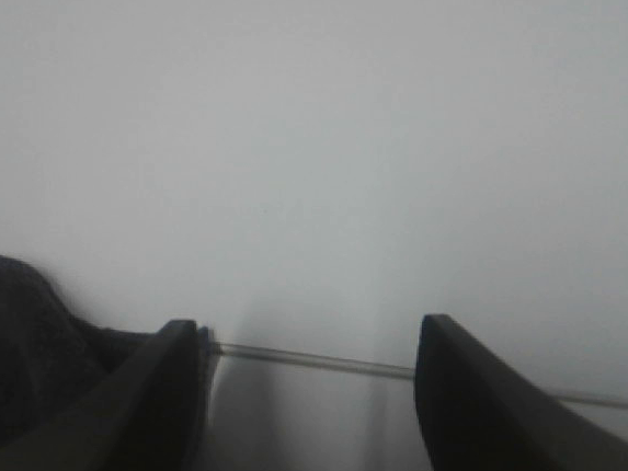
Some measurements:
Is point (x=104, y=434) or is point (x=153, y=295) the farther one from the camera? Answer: Point (x=153, y=295).
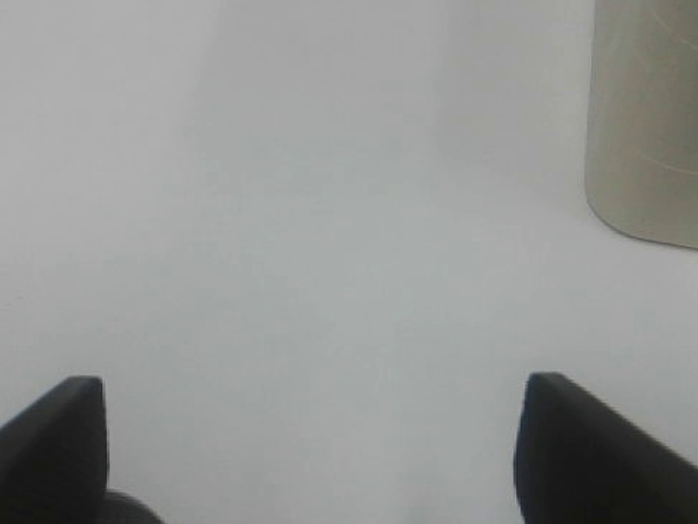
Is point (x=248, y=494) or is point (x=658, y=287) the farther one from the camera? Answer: Point (x=658, y=287).
